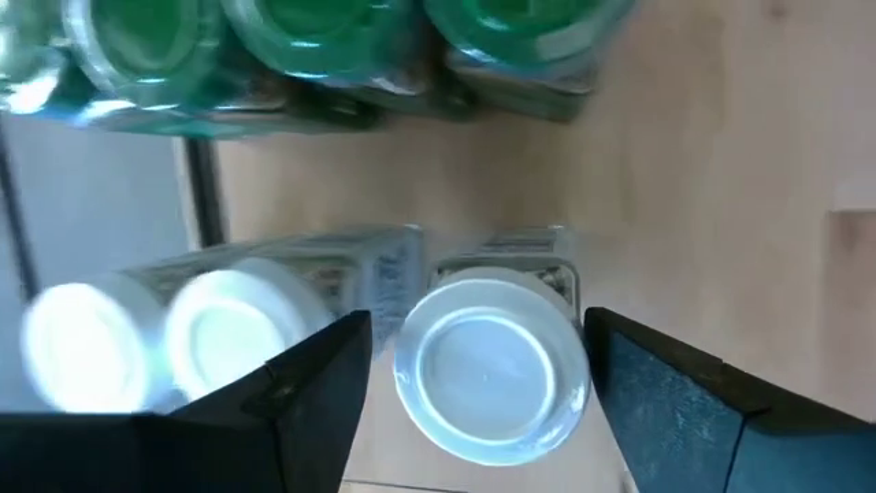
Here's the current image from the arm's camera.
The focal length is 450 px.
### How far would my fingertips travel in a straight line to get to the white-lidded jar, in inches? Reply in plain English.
Straight-line range from the fingertips to the white-lidded jar: 0.7 in.

